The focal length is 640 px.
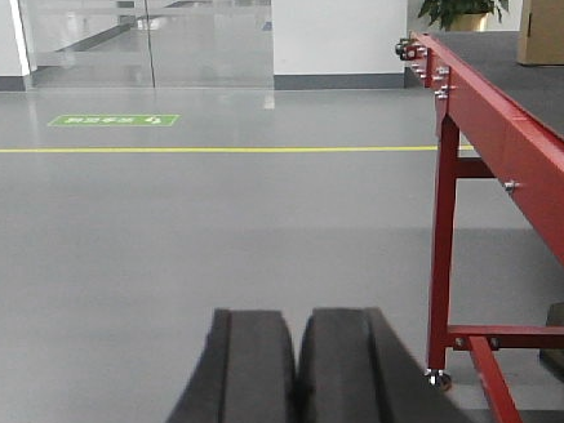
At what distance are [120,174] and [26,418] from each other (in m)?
1.654

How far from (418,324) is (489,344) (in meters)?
0.322

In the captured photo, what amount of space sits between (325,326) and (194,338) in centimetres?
164.7

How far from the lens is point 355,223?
238.7 centimetres

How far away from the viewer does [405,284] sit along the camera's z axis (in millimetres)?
1949

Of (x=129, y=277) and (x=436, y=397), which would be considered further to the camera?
(x=129, y=277)

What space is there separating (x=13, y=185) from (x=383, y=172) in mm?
1644

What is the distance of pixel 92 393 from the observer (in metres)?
1.509

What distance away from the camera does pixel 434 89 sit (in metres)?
1.182

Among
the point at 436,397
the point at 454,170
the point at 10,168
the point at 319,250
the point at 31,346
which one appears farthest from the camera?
the point at 10,168

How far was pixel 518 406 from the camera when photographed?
1417mm

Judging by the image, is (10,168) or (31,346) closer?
(31,346)

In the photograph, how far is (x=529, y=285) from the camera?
6.337 feet

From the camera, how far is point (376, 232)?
2.299m

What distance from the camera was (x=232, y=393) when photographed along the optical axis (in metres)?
0.096

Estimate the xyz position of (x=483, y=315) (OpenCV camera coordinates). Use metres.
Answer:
(0.558, 0.287, 1.789)

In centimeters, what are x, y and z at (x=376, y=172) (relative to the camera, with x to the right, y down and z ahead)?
(43.0, -18.0, 291.3)
